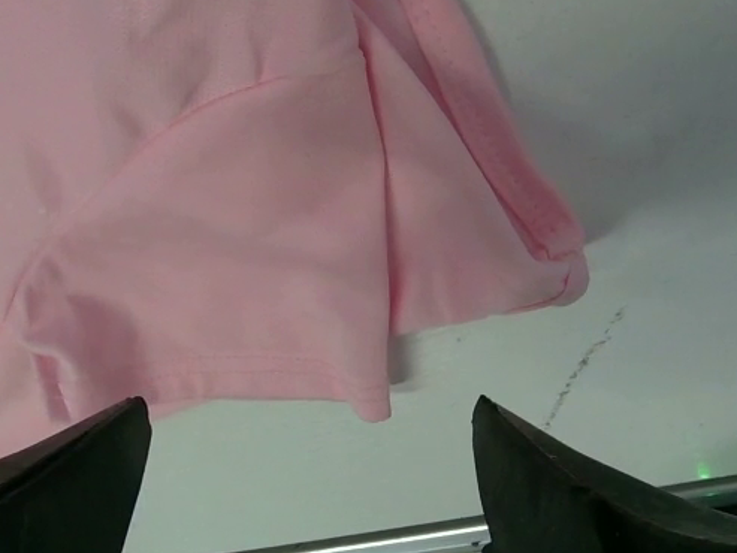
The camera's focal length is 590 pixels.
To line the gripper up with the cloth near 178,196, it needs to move five centimetres left.
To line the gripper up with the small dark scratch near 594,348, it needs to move ten centimetres right.
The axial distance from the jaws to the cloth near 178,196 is ten centimetres.
